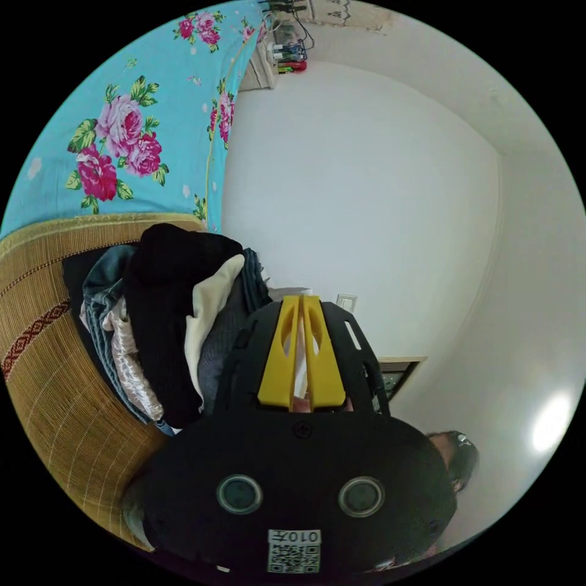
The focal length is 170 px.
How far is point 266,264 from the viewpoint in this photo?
1.204m

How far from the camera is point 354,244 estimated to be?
1112mm

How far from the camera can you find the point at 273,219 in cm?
105.2

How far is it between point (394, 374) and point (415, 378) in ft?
1.122

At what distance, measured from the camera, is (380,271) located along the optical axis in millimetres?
1193

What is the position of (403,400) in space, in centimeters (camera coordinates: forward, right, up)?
(196.3, 156.3, -146.3)

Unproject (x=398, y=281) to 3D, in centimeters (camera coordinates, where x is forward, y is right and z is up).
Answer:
(121.6, 80.9, 14.5)

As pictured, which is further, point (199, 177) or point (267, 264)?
point (267, 264)

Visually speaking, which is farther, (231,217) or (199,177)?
(231,217)

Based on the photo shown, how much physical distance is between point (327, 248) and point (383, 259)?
0.427 metres

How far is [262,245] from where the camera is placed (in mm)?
1142

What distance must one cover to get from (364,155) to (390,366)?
6.741 feet

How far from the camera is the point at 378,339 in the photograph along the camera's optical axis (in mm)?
1493

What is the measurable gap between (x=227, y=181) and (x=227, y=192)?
76mm

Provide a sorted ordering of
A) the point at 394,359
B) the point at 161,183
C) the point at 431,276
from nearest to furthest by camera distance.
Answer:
the point at 161,183
the point at 431,276
the point at 394,359

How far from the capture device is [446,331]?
1404 millimetres

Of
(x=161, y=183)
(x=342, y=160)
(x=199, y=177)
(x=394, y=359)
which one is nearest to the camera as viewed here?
(x=161, y=183)

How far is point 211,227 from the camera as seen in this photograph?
642mm

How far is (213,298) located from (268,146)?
42.49 inches

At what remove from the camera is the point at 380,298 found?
129.6cm

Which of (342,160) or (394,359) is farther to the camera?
(394,359)

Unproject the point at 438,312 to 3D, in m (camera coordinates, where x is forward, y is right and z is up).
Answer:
(1.313, 1.374, -0.124)

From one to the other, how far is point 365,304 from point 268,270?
0.816m
